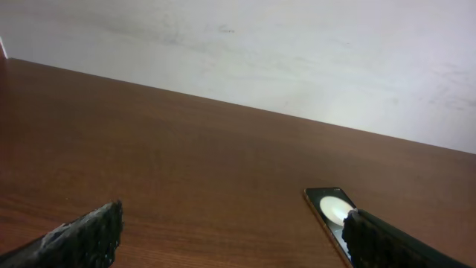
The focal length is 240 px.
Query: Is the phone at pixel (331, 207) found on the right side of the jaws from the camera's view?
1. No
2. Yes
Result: 2.
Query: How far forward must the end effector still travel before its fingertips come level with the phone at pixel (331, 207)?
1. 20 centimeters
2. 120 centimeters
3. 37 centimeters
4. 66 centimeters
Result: 1.
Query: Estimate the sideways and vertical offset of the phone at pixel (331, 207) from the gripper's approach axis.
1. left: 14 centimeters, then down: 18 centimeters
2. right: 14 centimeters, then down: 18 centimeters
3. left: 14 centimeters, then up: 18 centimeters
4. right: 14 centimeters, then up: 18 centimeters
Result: 2.
